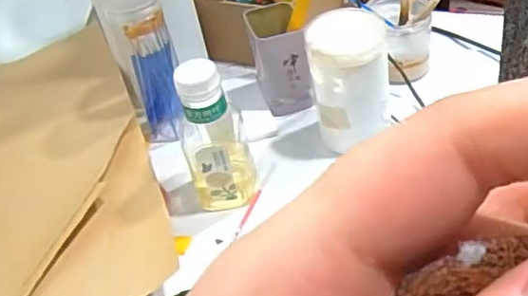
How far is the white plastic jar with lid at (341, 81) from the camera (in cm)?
60.8
